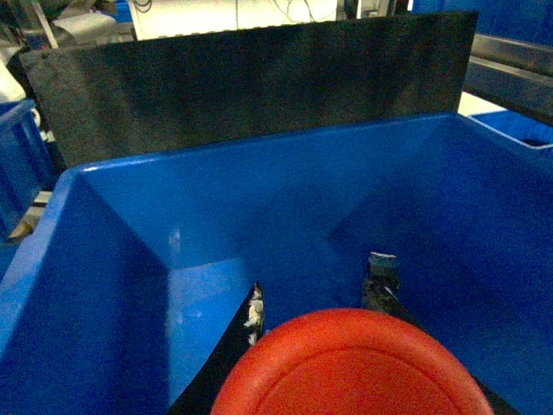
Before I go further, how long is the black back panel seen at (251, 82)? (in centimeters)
47.6
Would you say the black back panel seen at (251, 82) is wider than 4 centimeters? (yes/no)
yes
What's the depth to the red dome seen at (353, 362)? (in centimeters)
6.6
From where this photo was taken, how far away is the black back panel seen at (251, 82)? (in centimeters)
37.3
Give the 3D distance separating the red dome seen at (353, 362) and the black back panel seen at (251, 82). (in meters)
0.354
